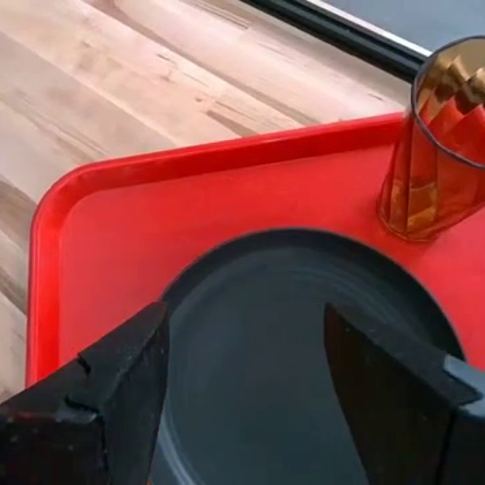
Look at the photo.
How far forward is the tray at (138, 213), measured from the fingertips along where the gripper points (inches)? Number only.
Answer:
12
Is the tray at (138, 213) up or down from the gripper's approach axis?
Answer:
down
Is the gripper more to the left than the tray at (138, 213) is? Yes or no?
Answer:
no
